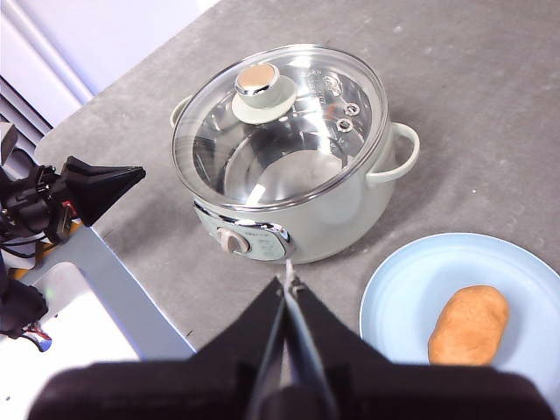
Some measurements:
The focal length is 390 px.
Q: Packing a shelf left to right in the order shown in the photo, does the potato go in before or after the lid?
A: after
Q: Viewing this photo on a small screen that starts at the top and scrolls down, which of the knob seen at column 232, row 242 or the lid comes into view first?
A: the lid
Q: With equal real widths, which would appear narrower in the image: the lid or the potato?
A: the lid
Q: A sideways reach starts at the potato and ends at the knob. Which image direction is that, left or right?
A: left
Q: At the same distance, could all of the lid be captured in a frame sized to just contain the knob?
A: no
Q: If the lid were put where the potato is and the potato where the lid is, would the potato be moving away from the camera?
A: yes
